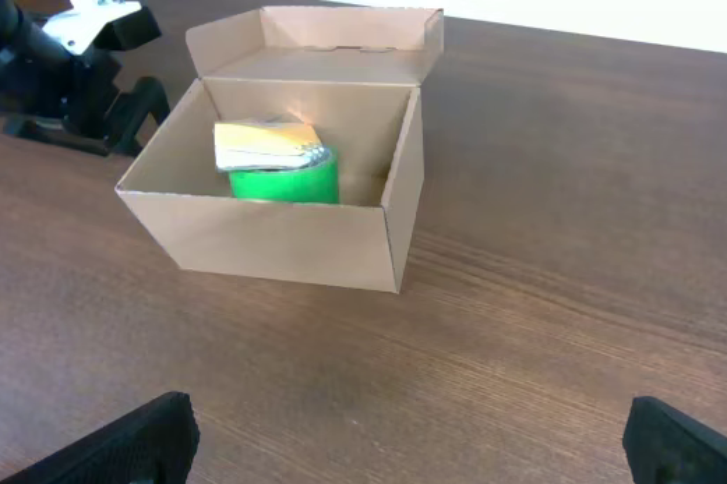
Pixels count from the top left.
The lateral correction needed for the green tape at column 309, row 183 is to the left.
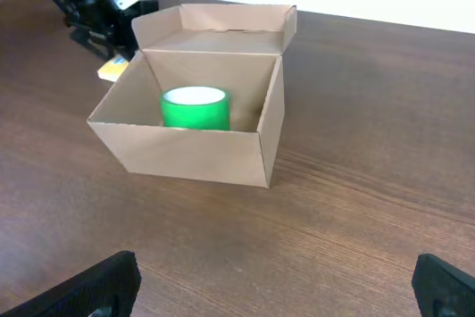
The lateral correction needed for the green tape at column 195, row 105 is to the left.
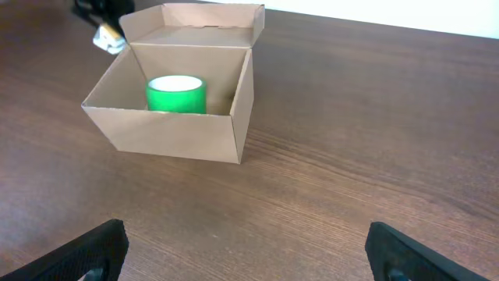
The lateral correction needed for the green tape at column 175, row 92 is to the left.
